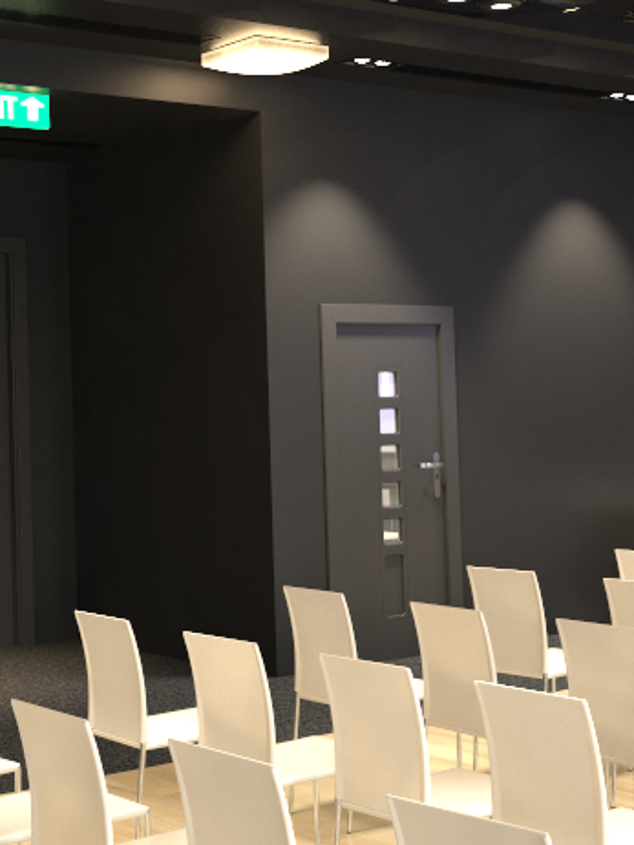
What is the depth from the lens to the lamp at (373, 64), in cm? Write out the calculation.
Edges: (348, 61), (392, 64)
Real size parallel to the image plane ≈ 25.5 cm
Apparent size = √((392 - 348)² + (64 - 61)²) = 44 px
Focal length ≈ 1620 px
Depth = focal length · real size / apparent size = 1620 · 25.5 / 44 = 938.9 cm
